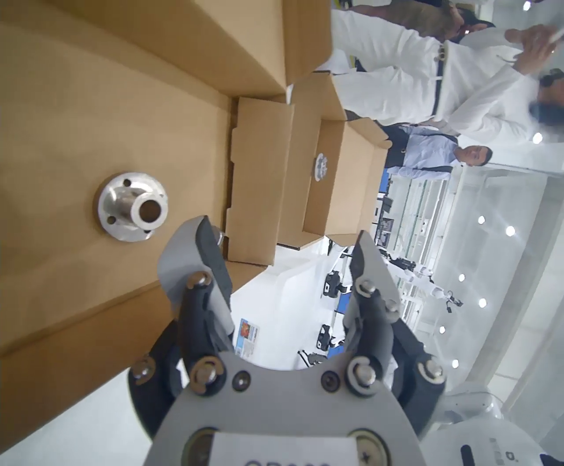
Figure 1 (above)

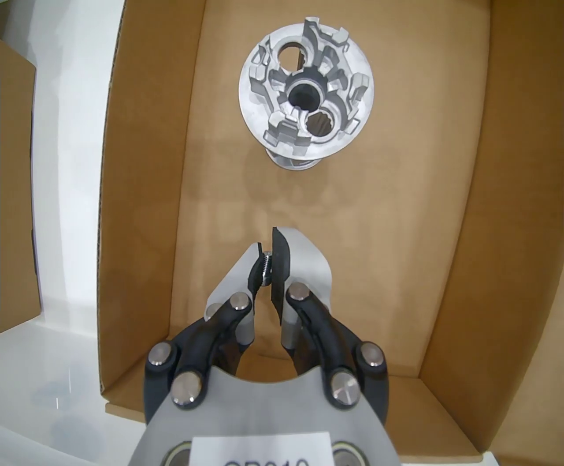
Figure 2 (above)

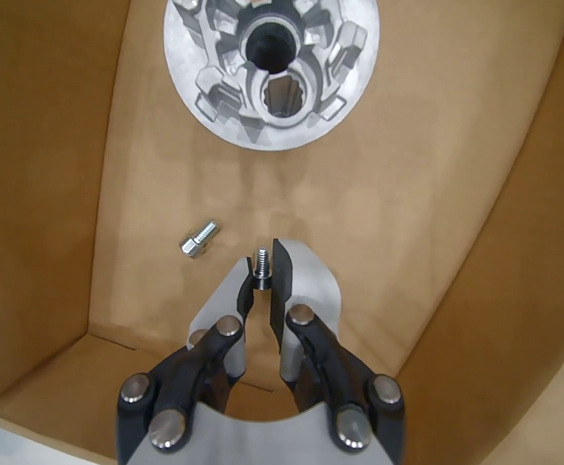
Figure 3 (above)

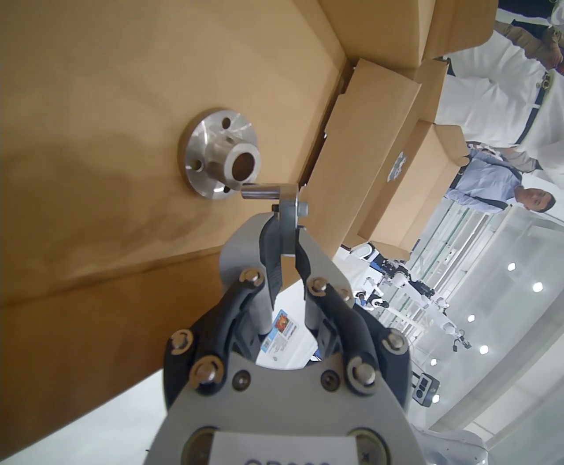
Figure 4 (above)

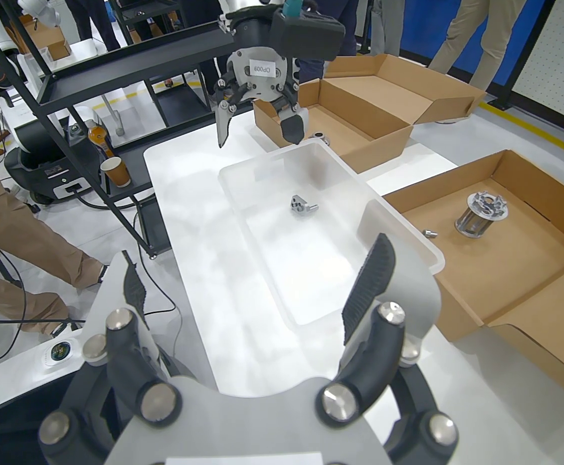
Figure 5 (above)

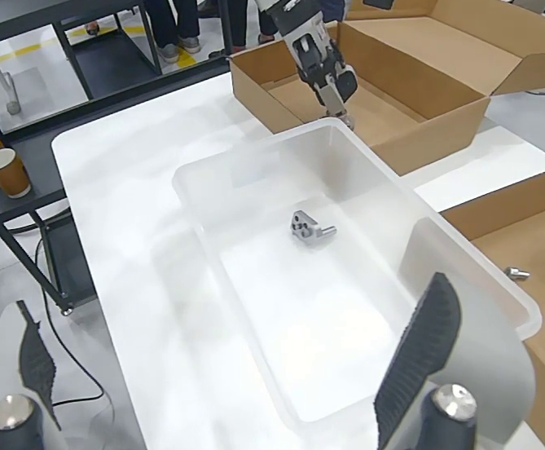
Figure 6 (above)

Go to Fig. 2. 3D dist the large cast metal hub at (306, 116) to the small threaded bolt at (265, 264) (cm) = 7.7
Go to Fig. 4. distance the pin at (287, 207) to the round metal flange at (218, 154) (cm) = 5.0
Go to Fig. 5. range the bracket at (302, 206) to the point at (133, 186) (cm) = 73.3
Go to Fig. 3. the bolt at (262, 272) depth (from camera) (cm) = 12.0
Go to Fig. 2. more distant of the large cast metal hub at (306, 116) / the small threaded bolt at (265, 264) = small threaded bolt
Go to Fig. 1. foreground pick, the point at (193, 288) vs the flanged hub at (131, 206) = point at (193, 288)
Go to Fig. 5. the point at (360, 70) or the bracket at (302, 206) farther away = point at (360, 70)
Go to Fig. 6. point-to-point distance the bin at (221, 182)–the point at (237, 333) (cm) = 17.9
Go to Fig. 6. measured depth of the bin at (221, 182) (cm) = 46.3
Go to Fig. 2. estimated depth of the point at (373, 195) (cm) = 15.9
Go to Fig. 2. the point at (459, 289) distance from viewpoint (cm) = 14.8
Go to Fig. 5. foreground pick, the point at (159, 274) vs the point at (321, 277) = point at (321, 277)
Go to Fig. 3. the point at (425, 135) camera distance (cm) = 13.6
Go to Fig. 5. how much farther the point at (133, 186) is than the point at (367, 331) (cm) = 77.6
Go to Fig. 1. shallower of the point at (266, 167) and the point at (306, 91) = point at (266, 167)
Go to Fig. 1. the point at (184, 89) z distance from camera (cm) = 18.9
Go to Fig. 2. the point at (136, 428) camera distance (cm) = 19.0
